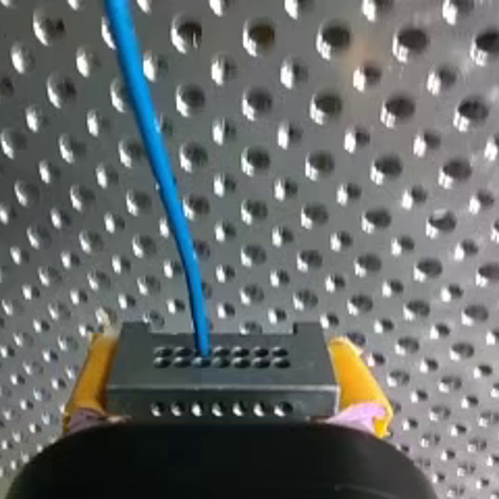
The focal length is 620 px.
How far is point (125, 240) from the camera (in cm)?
22.9
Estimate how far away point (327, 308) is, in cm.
23.7
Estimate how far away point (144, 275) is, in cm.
24.0
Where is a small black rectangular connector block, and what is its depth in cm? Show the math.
Location: (263, 379)
Opposite edges: (111, 372), (333, 372)
Apparent size = 333 - 111 = 222 px
Actual size ≈ 3.9 cm
Distance from the camera = focal length × actual size / apparent size = 620 × 3.9 / 222 = 10.9 cm
